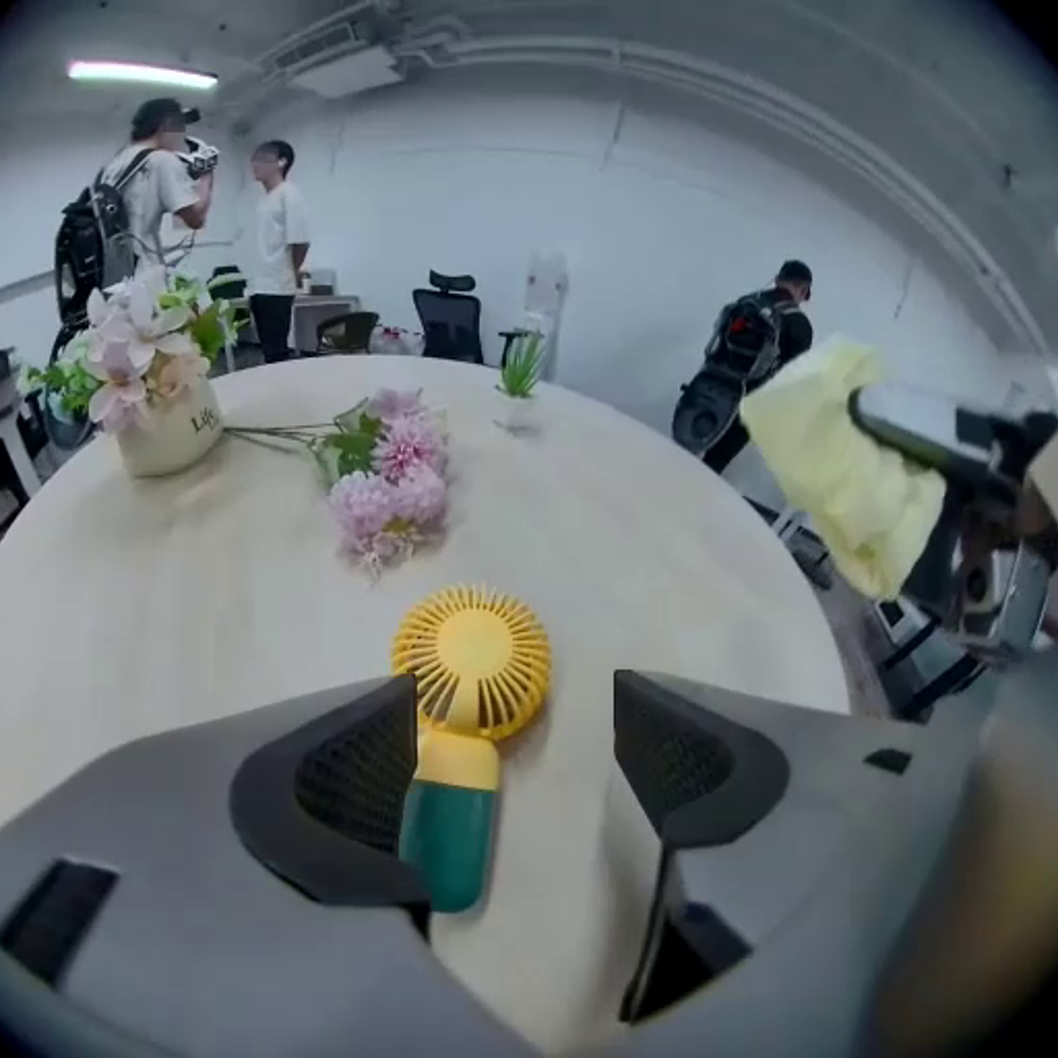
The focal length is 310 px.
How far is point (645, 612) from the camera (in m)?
0.240
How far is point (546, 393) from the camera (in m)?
0.648
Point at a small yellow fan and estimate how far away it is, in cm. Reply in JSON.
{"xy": [476, 647], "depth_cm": 14.6}
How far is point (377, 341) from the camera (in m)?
2.443
